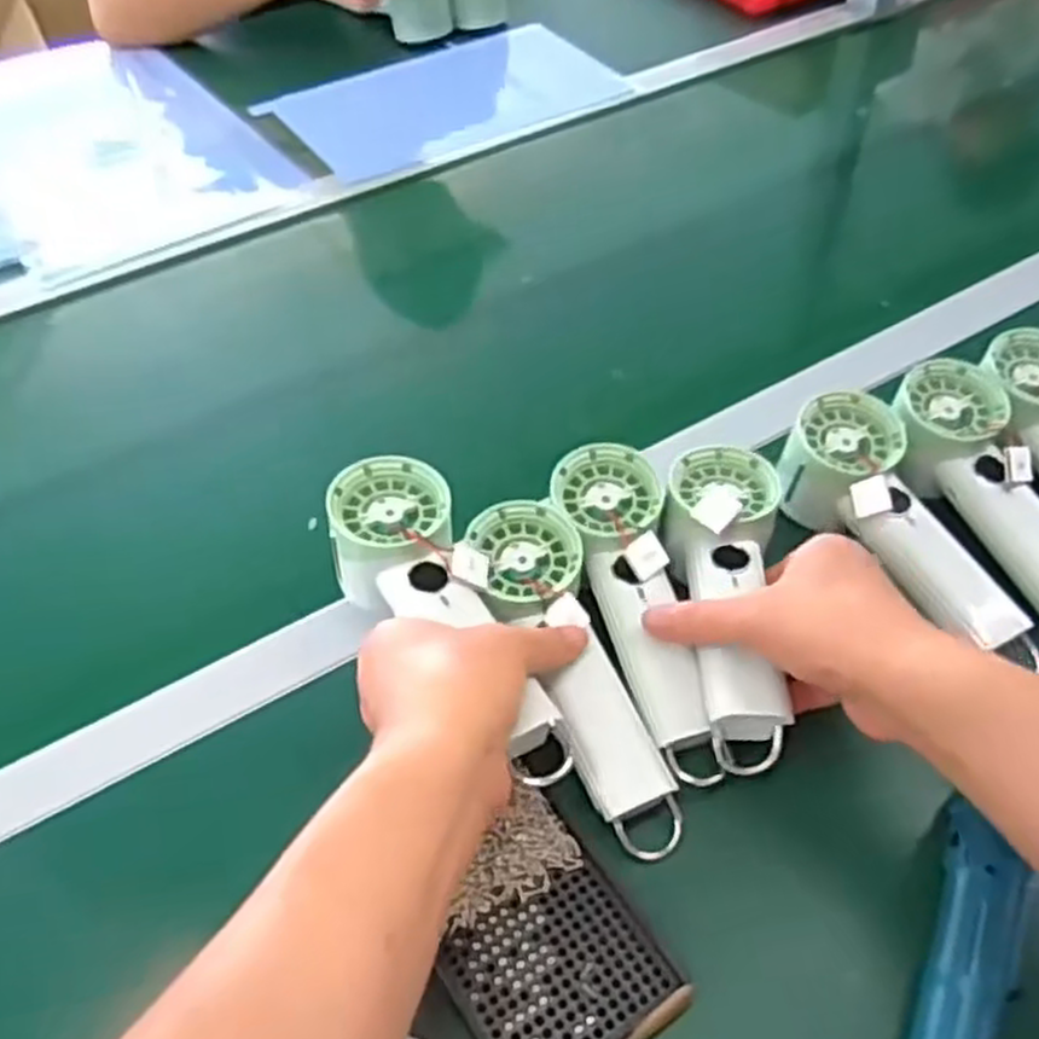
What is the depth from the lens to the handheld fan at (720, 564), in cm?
49.9
